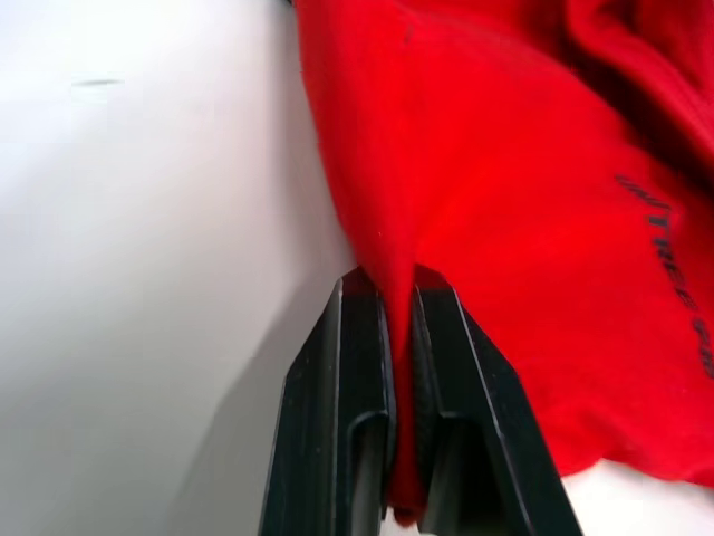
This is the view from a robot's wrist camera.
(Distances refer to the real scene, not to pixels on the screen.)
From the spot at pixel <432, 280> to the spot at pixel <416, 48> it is 8.1 centimetres.
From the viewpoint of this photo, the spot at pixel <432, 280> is 7.4 centimetres away.
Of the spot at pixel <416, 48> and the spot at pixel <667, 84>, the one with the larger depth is the spot at pixel <667, 84>.
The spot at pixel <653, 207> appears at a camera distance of 14.0 centimetres.
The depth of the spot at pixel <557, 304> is 10.8 centimetres.
